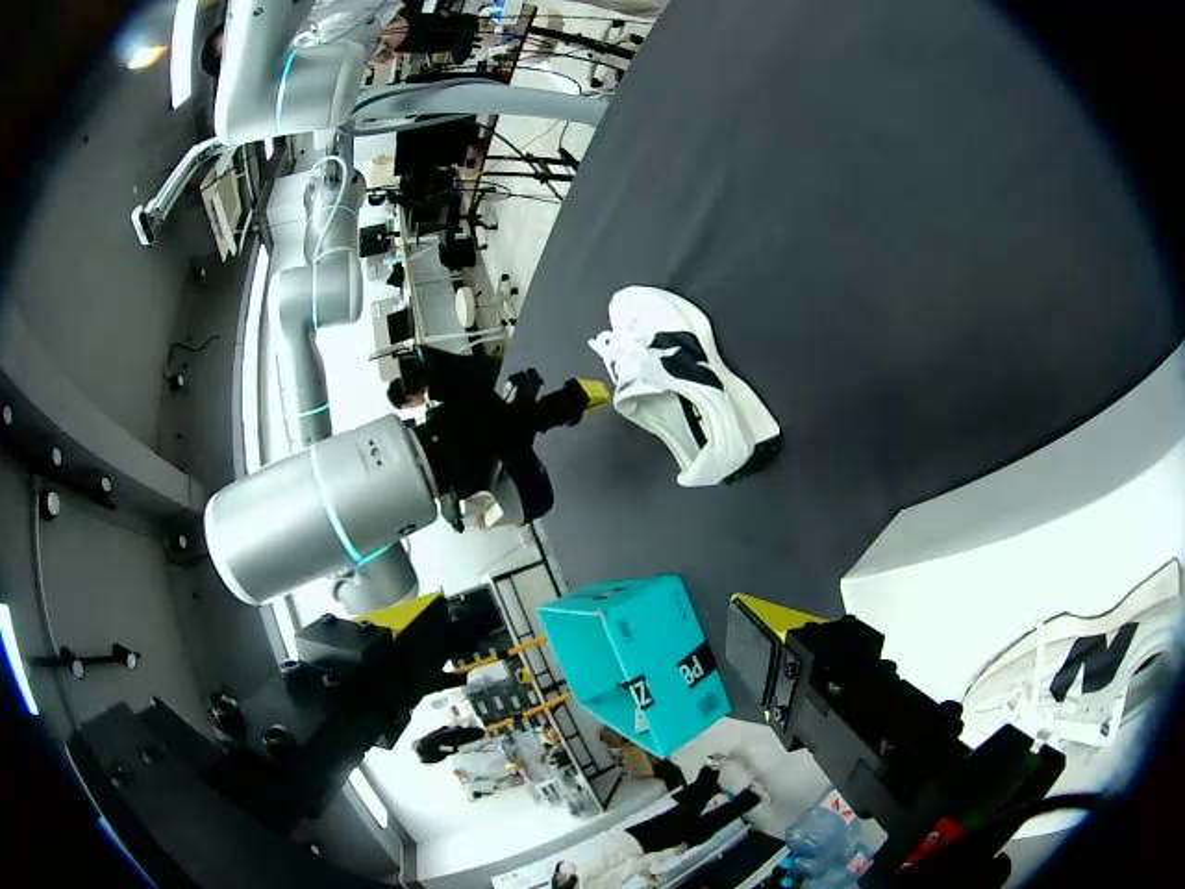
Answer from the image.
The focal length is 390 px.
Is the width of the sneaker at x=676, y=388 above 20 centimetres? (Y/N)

N

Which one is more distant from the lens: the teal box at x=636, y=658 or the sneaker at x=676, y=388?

The teal box

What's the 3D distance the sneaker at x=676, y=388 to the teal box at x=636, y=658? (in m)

Around 0.401 metres

